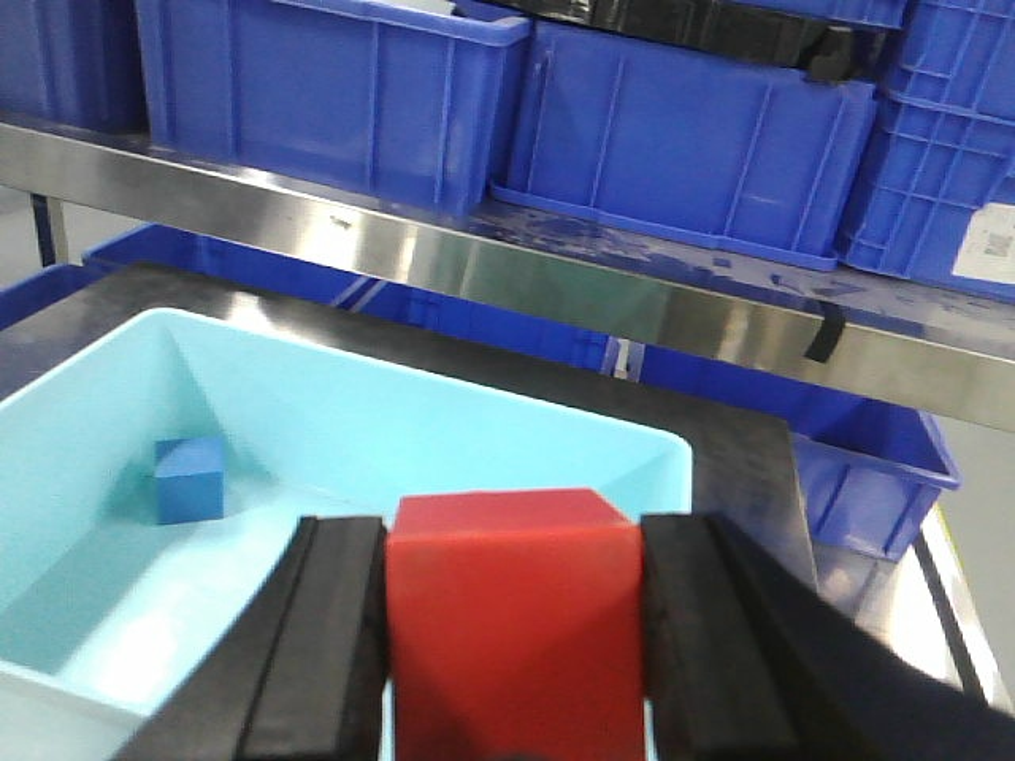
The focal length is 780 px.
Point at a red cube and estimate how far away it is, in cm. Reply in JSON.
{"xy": [516, 585], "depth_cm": 10.3}
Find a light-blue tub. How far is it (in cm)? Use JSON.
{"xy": [118, 598], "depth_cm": 39.8}
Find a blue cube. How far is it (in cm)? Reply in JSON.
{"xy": [187, 463], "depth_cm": 44.2}
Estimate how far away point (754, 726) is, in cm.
7.1
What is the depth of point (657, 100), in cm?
74.2
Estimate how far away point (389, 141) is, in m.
0.702
